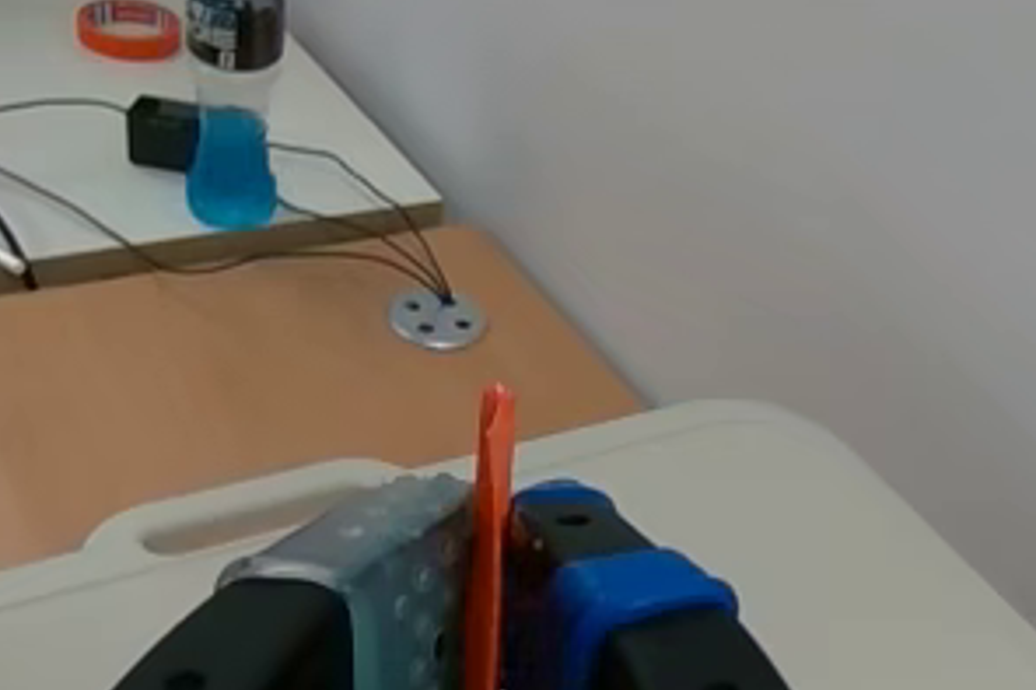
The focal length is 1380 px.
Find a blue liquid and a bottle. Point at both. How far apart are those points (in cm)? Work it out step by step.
Blue liquid: at (229, 187), depth ≈ 106.8 cm
Bottle: at (236, 5), depth ≈ 95.8 cm
Gap across the image ≈ 10.9 cm
Depth gap = 106.8 - 95.8 = 11.0 cm
Straight-line distance = √(gap across the image² + depth gap²) = √(10.9² + 11.0²) = 15.5 cm
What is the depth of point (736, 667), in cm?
9.4
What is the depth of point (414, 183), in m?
1.175
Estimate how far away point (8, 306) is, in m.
0.963
